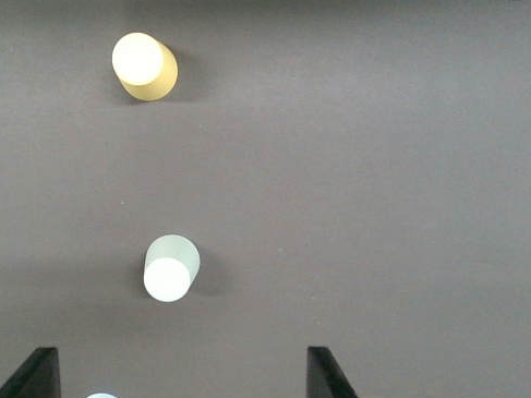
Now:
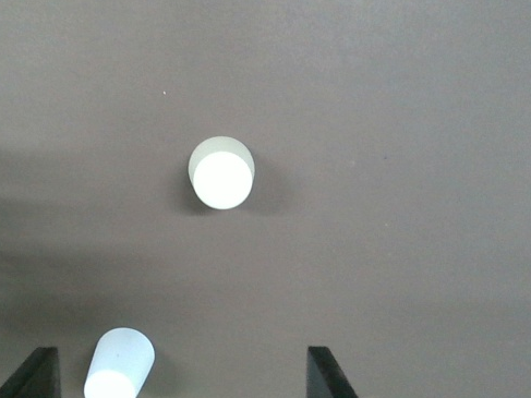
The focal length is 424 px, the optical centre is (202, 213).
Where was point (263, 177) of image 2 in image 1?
[207, 265]
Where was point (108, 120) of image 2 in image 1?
[78, 226]
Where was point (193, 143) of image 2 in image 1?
[148, 241]
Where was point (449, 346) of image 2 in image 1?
[378, 397]
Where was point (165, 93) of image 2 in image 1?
[123, 203]
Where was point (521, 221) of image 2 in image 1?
[426, 291]
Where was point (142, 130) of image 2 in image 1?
[106, 232]
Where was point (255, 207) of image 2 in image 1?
[202, 289]
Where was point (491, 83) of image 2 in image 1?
[387, 183]
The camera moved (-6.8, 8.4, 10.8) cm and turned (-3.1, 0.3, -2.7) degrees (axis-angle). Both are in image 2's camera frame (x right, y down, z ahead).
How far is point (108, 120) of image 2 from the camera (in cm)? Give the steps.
Match in image 1: (78, 226)
Lens distortion: small
Corrected for the turn = (78, 226) rotated by (3.1, -0.3, 2.7) degrees = (76, 197)
Disparity in y = 197 - 120 = 77 px
Pixels from centre = 197 - 213 = -16 px
Depth = (focal length * move down - pixels from centre * move ahead) / disparity = (424 * 8.4 - (-16) * 10.8) / 77 = (3561.6 - (-172.8)) / 77 = 3734.4 / 77 = 48.5 cm
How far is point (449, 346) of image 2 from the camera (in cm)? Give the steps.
Match in image 1: (378, 397)
Lens distortion: small
Corrected for the turn = (378, 397) rotated by (3.1, -0.3, 2.7) degrees = (363, 378)
Disparity in x = 363 - 449 = -86 px
Pixels from centre = 363 - 202 = 161 px
Depth = (focal length * move right - pixels from centre * move ahead) / disparity = (424 * (-6.8) - 161 * 10.8) / (-86) = (-2883.2 - 1738.8) / (-86) = -4622 / (-86) = 53.7 cm
